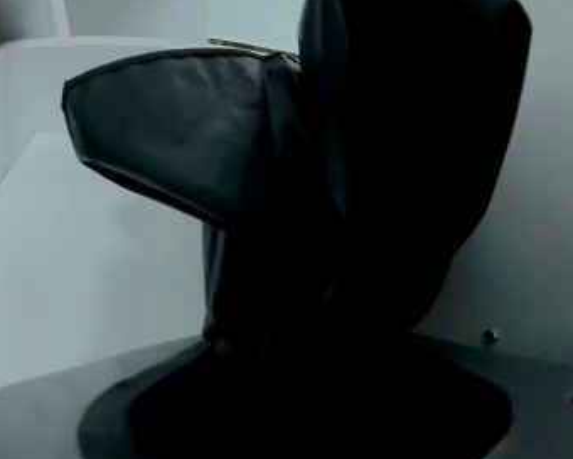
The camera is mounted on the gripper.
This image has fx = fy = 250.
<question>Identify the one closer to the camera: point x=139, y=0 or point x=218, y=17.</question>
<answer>point x=139, y=0</answer>
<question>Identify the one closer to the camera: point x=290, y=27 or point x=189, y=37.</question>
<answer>point x=189, y=37</answer>
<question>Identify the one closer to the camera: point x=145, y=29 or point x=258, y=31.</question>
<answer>point x=145, y=29</answer>
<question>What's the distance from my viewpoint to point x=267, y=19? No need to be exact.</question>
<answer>approximately 80cm</answer>
